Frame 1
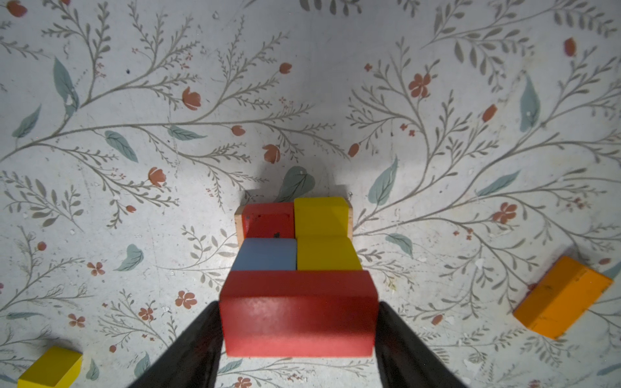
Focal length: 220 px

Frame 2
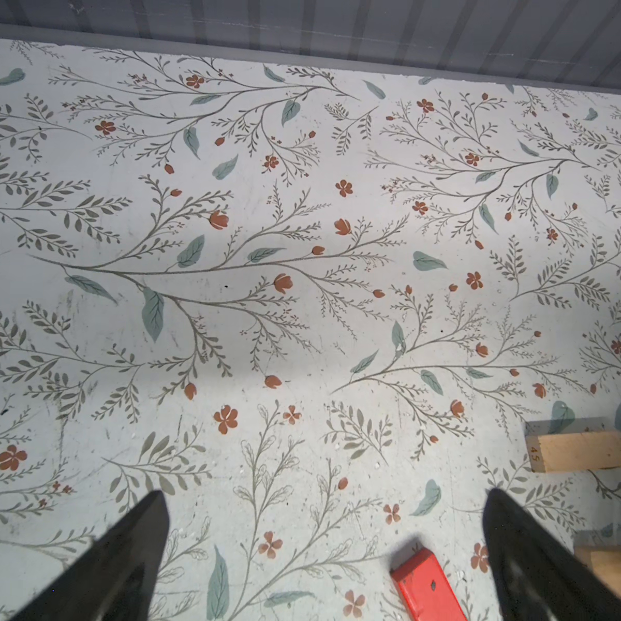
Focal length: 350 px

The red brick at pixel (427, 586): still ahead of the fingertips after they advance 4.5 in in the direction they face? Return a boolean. False
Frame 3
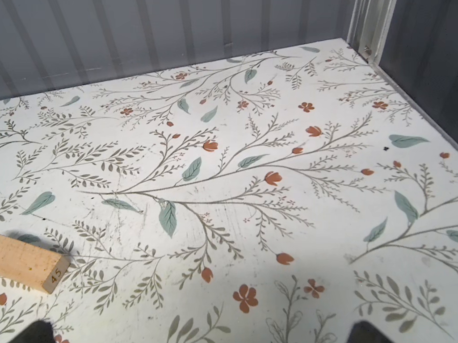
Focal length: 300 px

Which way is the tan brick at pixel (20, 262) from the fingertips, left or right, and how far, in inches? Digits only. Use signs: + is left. 5.3
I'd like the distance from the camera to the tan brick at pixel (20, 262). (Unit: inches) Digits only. 9.0
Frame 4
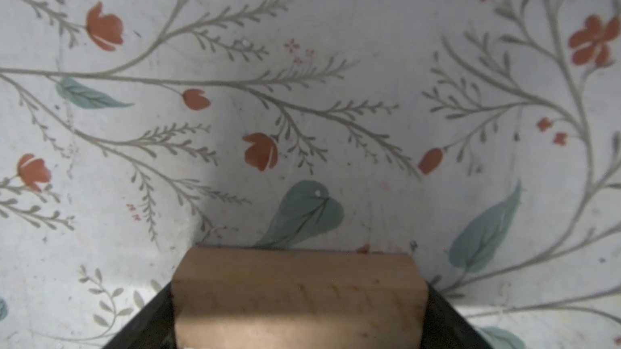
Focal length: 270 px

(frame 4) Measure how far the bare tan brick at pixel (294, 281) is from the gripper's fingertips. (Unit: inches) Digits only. 0.7
